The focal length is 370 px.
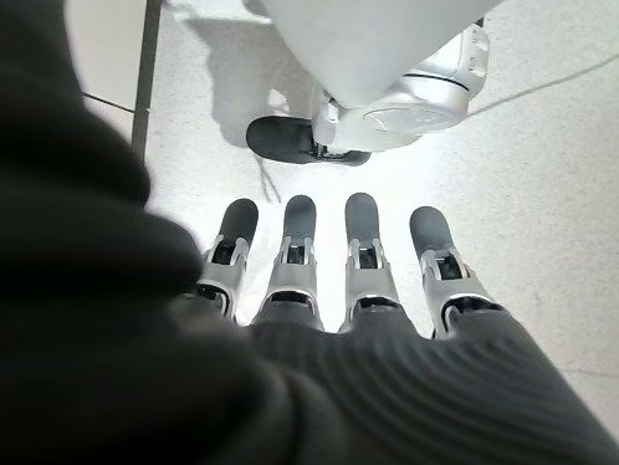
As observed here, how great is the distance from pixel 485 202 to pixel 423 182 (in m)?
0.09

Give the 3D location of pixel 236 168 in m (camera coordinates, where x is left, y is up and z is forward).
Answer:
(0.097, 0.086, 0.483)

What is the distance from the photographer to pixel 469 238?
510 mm

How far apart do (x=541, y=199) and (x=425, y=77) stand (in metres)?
0.37

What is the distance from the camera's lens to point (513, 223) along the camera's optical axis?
0.51m

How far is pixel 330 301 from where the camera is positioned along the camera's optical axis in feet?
1.68

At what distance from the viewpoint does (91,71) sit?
1.075 ft

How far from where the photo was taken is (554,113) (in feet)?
1.64

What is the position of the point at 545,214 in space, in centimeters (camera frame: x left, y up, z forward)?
(-31.9, 2.6, 51.2)

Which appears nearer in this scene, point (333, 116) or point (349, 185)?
point (333, 116)

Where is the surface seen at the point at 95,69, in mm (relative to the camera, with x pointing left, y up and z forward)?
(201, 154, 331)

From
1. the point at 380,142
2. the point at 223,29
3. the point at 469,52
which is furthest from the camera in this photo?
the point at 223,29

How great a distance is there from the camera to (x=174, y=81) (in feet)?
1.52

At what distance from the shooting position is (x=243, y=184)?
48.6cm

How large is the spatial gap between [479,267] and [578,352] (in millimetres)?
184

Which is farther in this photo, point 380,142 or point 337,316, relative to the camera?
point 337,316

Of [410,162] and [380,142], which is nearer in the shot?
[380,142]

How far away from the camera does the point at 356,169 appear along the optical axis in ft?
1.62

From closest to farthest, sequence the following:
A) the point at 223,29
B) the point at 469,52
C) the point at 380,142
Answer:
the point at 469,52 → the point at 380,142 → the point at 223,29

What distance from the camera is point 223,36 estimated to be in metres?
0.46

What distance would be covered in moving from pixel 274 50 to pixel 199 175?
0.629ft

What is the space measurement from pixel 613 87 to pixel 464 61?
0.42m

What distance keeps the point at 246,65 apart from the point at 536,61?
1.273ft
